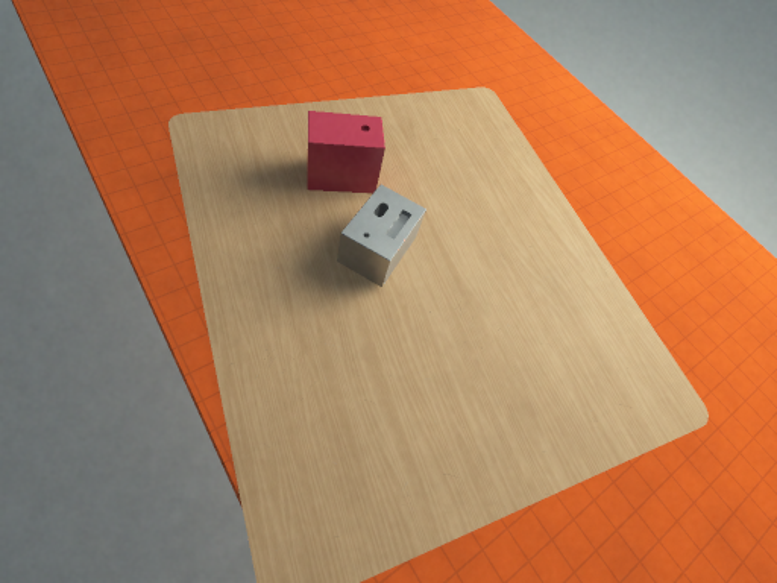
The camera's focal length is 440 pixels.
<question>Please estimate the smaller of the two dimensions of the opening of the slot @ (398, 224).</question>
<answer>~10 mm.</answer>
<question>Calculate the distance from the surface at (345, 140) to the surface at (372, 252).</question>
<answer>~120 mm.</answer>
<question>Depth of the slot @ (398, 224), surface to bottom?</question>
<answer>~6 mm.</answer>
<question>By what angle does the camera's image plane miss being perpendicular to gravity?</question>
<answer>~31°.</answer>
